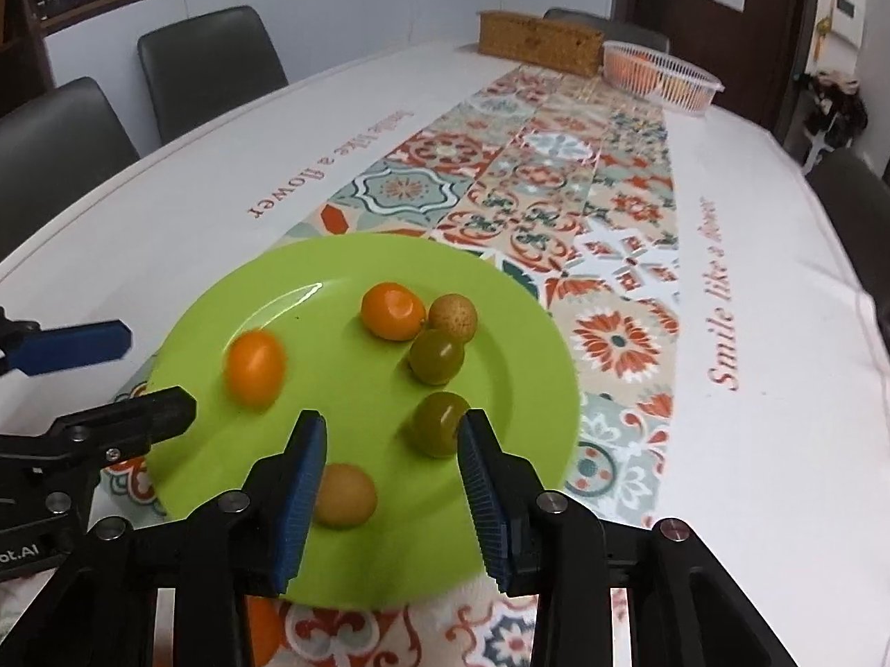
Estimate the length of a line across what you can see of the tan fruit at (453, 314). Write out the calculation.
Real size ≈ 2.6 cm
Endpoints: (431, 305), (477, 324)
Size in pixels = √((477 - 431)² + (324 - 305)²) = 50 px
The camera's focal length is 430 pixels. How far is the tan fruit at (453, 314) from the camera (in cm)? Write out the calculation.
Distance = focal length · real size / size in pixels = 430 · 2.6 / 50 = 22.4 cm
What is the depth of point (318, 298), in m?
0.255
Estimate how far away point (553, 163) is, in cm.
40.0
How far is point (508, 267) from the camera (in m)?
0.284
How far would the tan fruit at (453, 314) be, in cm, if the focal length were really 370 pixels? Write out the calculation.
Distance = focal length · real size / size in pixels = 370 · 2.6 / 50 = 19.2 cm
